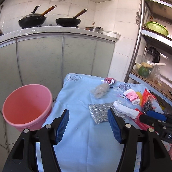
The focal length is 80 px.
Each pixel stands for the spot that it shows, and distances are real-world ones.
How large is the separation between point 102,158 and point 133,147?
15.1cm

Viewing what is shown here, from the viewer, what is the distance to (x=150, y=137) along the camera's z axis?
4.7 centimetres

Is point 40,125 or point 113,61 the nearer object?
point 40,125

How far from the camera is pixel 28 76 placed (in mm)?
565

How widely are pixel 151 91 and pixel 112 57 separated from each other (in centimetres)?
82.1

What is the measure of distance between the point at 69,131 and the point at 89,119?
0.242 feet

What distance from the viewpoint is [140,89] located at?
41.7 cm

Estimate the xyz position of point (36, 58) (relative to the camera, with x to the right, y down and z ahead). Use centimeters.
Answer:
(-39.5, -22.4, 54.1)

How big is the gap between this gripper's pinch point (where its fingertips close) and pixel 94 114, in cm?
12.3

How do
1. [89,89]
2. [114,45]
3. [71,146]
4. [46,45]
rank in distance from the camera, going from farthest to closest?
[114,45] → [46,45] → [89,89] → [71,146]

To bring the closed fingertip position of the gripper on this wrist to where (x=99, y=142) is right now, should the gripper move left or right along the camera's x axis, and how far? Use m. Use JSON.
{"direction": "right", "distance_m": 0.028}

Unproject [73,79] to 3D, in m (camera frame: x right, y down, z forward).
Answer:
(-0.063, -0.030, 0.394)

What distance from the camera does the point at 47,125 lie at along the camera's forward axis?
0.074 metres

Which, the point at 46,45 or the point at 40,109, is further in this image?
the point at 46,45

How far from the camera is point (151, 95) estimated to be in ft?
0.960

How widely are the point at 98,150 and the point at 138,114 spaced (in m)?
0.177

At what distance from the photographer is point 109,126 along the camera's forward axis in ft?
0.716

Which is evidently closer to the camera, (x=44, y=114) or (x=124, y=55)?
(x=44, y=114)

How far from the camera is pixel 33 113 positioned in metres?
0.368

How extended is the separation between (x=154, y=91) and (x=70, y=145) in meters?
0.644

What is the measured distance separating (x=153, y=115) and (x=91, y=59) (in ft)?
2.874

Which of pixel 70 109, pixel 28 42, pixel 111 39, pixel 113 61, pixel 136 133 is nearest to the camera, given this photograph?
pixel 136 133

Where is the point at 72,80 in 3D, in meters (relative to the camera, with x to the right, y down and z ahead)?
(-0.064, -0.024, 0.384)

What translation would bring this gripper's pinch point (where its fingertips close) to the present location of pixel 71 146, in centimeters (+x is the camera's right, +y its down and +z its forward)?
(-4.0, 10.3, 2.5)

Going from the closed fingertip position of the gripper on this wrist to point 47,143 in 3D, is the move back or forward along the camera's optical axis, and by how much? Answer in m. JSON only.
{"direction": "back", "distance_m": 0.079}

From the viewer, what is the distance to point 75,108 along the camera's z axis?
26.7cm

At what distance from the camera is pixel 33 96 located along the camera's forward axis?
0.346 m
